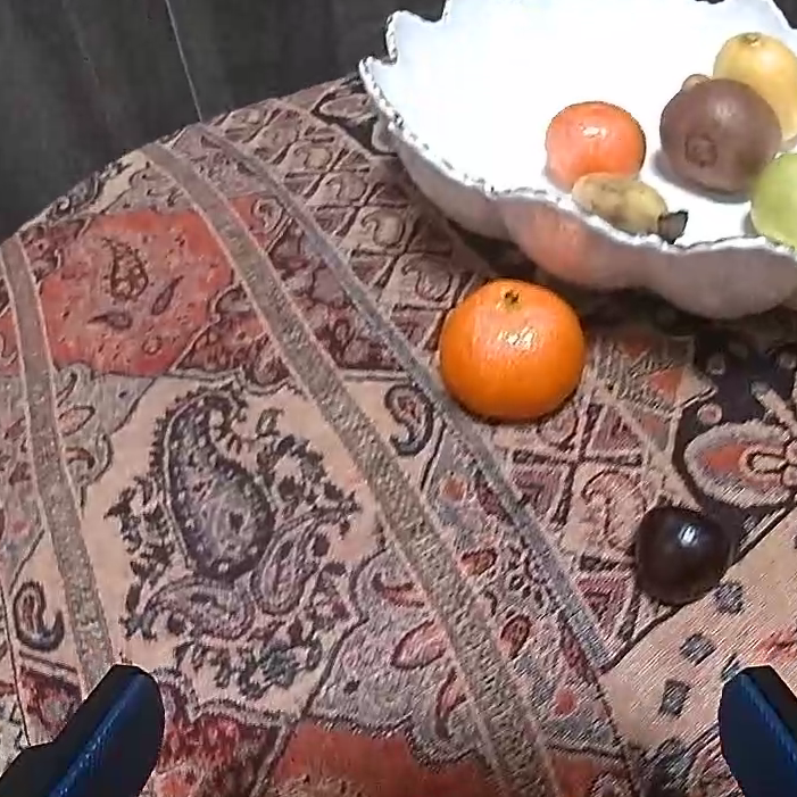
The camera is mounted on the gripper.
### Suppose the right arm holds the dark round fruit at (679, 547) and the left arm holds the small orange mandarin at (508, 353), each across its width. Which arm has its fingers farther apart, left arm or right arm?
A: left arm
B: right arm
A: left arm

### After trading the spots of the small orange mandarin at (508, 353) and the dark round fruit at (679, 547), which way would the dark round fruit at (679, 547) have moved in the picture, left or right?
A: right
B: left
B: left

### If objects are stored in an array ordered by image column, with index 0 at the left, which gets the last index: the dark round fruit at (679, 547) or the small orange mandarin at (508, 353)?
A: the dark round fruit
B: the small orange mandarin
A: the dark round fruit

### Claim one: the dark round fruit at (679, 547) is longer than the small orange mandarin at (508, 353). Claim two: the dark round fruit at (679, 547) is shorter than the small orange mandarin at (508, 353). Which one can be accepted, claim one or claim two?
A: claim two
B: claim one
A: claim two

